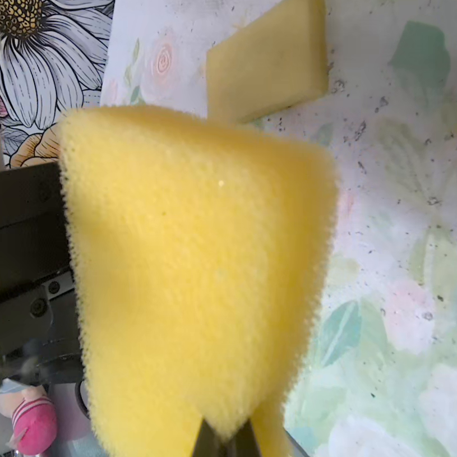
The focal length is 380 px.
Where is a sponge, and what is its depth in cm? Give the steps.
Pixel: (267, 70)
Endpoints: (253, 21), (283, 108)
Apparent size = √((283 − 253)² + (108 − 21)²) = 92 px
Real size ≈ 7.5 cm
Distance = focal length × real size / apparent size = 380 × 7.5 / 92 = 31.0 cm
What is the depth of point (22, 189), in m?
0.149
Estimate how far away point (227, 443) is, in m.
0.077
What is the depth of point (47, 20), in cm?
56.2
